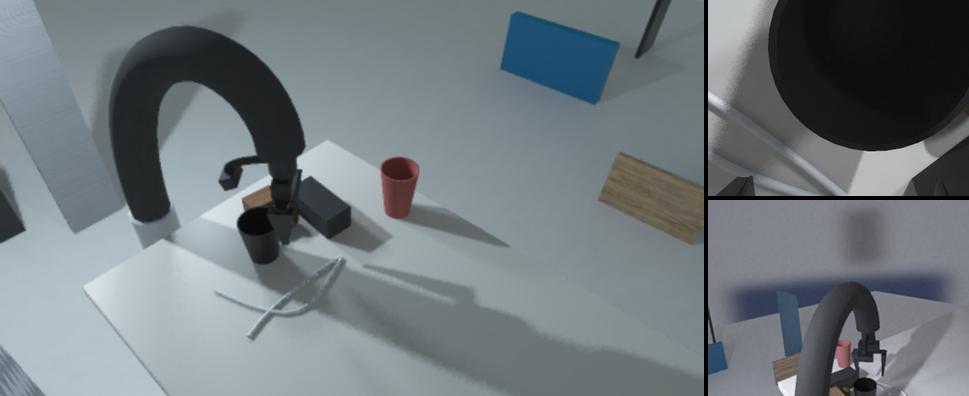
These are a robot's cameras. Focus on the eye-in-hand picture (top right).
### From what the wrist cam shows, up or down to be dead-on the cup near (x=878, y=51)?
Up.

### Along the tool's pointing axis, how far past the tip is the cup near (x=878, y=51) in cm?
Around 8.4 centimeters.

### Left of the end effector or right of it, where's the cup near (x=878, y=51)?
Right.

